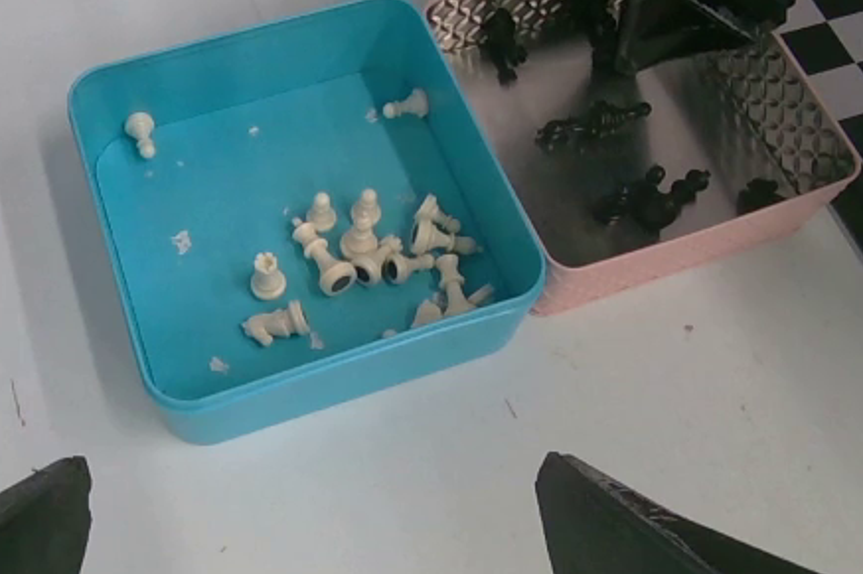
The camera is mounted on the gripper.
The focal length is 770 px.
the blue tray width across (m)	0.196
